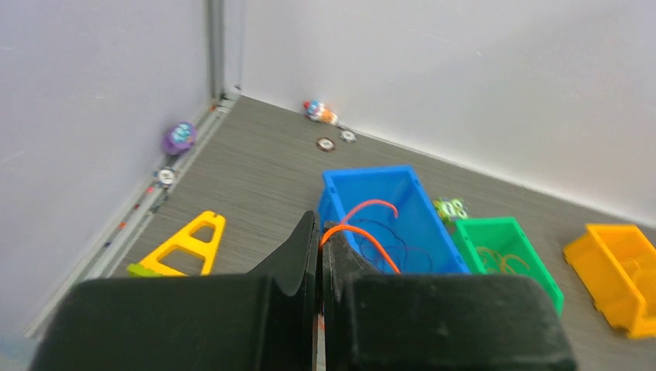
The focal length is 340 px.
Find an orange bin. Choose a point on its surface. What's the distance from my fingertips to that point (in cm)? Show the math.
Where the fingertips would meet: pixel (320, 227), depth ≈ 14.9 cm
Orange bin: pixel (625, 291), depth ≈ 53.0 cm
Ahead = object depth - fingertip depth = 53.0 - 14.9 = 38.1 cm
Right of the fingertips ≈ 47.9 cm
Down from the fingertips ≈ 15.0 cm
Distance = √(ahead² + right² + down²) = √(38.1² + 47.9² + 15.0²) = 63.0 cm
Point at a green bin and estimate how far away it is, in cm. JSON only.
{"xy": [490, 239], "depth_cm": 57.0}
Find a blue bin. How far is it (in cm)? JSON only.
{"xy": [413, 237], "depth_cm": 52.6}
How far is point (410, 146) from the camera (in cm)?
75.1
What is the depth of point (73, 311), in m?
0.03
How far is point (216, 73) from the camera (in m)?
0.71
